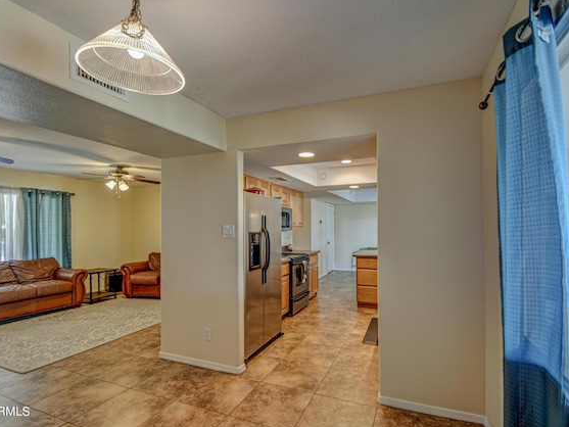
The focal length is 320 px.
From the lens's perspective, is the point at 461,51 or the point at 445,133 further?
the point at 445,133

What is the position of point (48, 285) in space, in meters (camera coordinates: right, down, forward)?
(-3.88, 1.18, 5.17)

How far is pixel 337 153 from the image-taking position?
3254mm

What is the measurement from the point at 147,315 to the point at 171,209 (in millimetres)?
2679

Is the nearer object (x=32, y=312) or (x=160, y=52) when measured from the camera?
(x=160, y=52)

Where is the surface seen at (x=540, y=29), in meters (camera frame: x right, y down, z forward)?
(0.87, -0.62, 1.07)

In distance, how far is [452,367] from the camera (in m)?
2.28

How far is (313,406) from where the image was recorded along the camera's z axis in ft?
8.00

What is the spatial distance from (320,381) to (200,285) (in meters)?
1.45

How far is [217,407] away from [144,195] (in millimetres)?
6025

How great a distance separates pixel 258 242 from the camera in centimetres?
344

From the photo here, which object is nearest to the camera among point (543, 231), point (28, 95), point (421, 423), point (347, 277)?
point (543, 231)

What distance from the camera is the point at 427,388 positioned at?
7.69ft

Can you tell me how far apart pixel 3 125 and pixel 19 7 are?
7.07 feet

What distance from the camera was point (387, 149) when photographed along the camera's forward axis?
2.49 metres

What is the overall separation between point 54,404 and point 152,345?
128 centimetres

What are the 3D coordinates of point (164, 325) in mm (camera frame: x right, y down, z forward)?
(-1277, 1194, 3363)

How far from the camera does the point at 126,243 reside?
7.57m

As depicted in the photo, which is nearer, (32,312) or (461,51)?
(461,51)

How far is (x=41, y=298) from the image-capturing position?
5.10 m

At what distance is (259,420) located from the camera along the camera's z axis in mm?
2255

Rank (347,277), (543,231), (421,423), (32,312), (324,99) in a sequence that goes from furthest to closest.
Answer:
(347,277), (32,312), (324,99), (421,423), (543,231)

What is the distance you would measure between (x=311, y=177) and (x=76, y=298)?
469 centimetres
